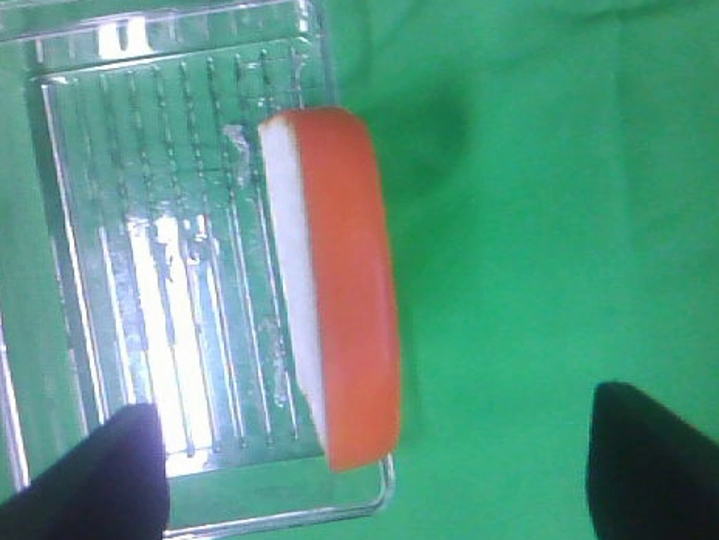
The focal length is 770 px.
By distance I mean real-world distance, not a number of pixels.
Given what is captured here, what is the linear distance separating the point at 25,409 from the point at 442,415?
17.3 cm

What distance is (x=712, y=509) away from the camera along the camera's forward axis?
84 millimetres

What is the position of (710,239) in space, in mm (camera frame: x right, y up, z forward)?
(144, 13, 317)

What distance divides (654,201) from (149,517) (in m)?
0.26

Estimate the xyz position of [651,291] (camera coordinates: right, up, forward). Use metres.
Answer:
(0.120, -0.009, 0.319)

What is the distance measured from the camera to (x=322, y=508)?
1.078ft

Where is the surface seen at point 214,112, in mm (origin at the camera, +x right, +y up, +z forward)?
(-59, 64, 314)

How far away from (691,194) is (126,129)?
0.23 metres

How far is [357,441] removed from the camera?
8.07 inches

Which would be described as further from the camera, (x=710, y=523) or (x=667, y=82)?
(x=667, y=82)

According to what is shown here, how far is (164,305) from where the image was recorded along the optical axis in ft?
1.05

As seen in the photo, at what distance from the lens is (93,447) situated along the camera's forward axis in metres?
0.10

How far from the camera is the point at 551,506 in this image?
328 millimetres

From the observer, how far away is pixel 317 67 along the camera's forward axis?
0.31m

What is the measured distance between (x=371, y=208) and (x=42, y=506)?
0.12m

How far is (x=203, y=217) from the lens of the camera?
31.7cm

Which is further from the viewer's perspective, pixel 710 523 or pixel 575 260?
pixel 575 260

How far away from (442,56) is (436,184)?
52mm

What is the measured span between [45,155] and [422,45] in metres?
0.16

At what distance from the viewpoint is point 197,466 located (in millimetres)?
327

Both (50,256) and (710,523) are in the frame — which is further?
(50,256)
